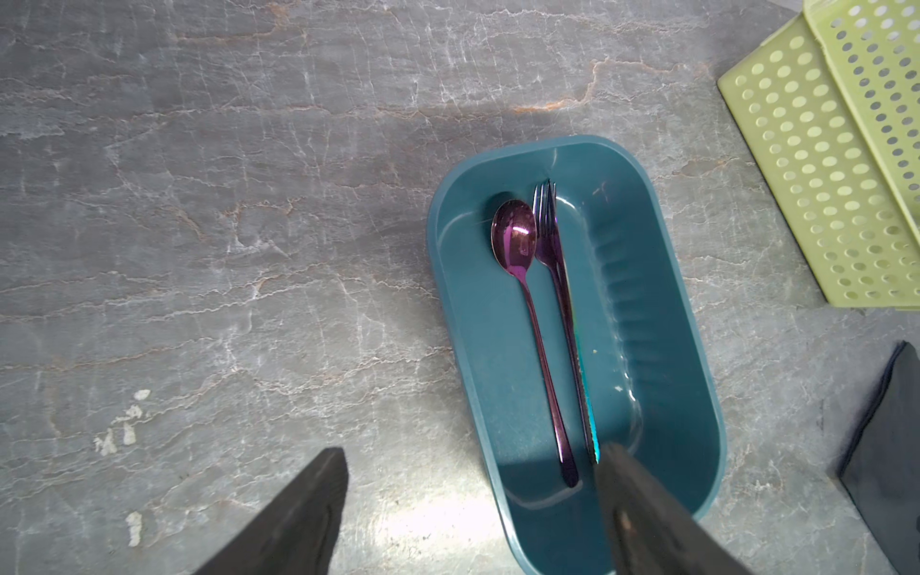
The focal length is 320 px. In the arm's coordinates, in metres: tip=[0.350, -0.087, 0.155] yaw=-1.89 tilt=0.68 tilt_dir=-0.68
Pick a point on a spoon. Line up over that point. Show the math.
Spoon: pixel (515, 238)
Going straight down, the gripper lands at: (407, 393)
Offset right in the picture ≈ 0.074 m
Offset up in the picture ≈ 0.104 m
Picture right, in the arm's axes = (cos(yaw), sin(yaw)) = (cos(-1.89), sin(-1.89)) = (-0.314, -0.949)
Picture up, in the arm's axes = (-sin(yaw), cos(yaw)) = (0.949, -0.314)
Move = offset right × picture right + offset up × picture up = 0.074 × (-0.314, -0.949) + 0.104 × (0.949, -0.314) = (0.075, -0.103) m
Goal = tip + move = (0.350, -0.087) + (0.075, -0.103) = (0.425, -0.190) m
Length of the move = √(0.075² + (-0.103)²) = 0.127 m
Lined up before moving (within 0.02 m)? 0.127 ≥ 0.02, so no
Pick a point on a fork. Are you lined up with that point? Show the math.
Fork: pixel (546, 224)
Going straight down, the gripper lands at: (407, 393)
Offset right in the picture ≈ 0.104 m
Offset up in the picture ≈ 0.120 m
Picture right, in the arm's axes = (cos(yaw), sin(yaw)) = (cos(-1.89), sin(-1.89)) = (-0.314, -0.949)
Picture up, in the arm's axes = (-sin(yaw), cos(yaw)) = (0.949, -0.314)
Move = offset right × picture right + offset up × picture up = 0.104 × (-0.314, -0.949) + 0.120 × (0.949, -0.314) = (0.081, -0.136) m
Goal = tip + move = (0.350, -0.087) + (0.081, -0.136) = (0.431, -0.223) m
Length of the move = √(0.081² + (-0.136)²) = 0.158 m
Lined up (within 0.02 m)? 0.158 ≥ 0.02, so no
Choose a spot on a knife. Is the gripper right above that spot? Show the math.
Knife: pixel (585, 388)
Going straight down, the gripper lands at: (407, 393)
Offset right in the picture ≈ 0.134 m
Offset up in the picture ≈ 0.000 m
Picture right, in the arm's axes = (cos(yaw), sin(yaw)) = (cos(-1.89), sin(-1.89)) = (-0.314, -0.949)
Picture up, in the arm's axes = (-sin(yaw), cos(yaw)) = (0.949, -0.314)
Move = offset right × picture right + offset up × picture up = 0.134 × (-0.314, -0.949) + 0.000 × (0.949, -0.314) = (-0.042, -0.127) m
Goal = tip + move = (0.350, -0.087) + (-0.042, -0.127) = (0.308, -0.214) m
Length of the move = √((-0.042)² + (-0.127)²) = 0.134 m
Lined up (within 0.02 m)? 0.134 ≥ 0.02, so no
